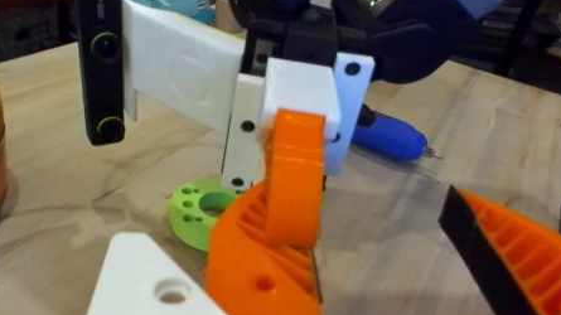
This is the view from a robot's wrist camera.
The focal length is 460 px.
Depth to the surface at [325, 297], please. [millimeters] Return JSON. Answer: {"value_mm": 370}
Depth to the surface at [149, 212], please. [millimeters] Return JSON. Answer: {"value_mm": 409}
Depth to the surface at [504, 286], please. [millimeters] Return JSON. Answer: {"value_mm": 139}
